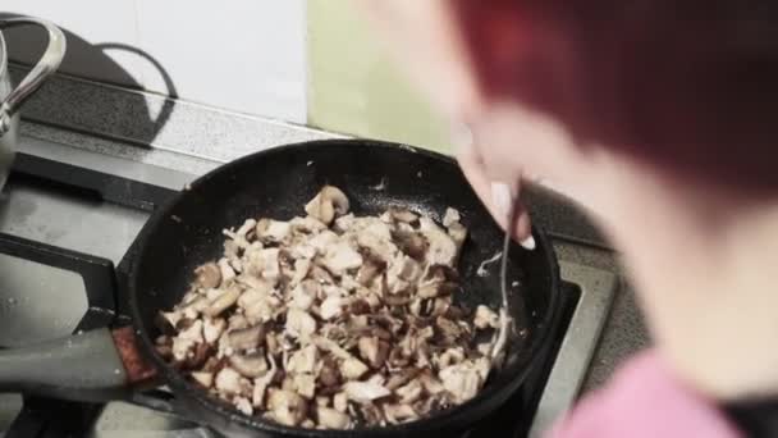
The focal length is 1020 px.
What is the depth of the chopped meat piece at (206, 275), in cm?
81.3
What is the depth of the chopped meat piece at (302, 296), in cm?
77.5
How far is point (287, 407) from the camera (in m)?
0.692
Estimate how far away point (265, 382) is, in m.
0.712
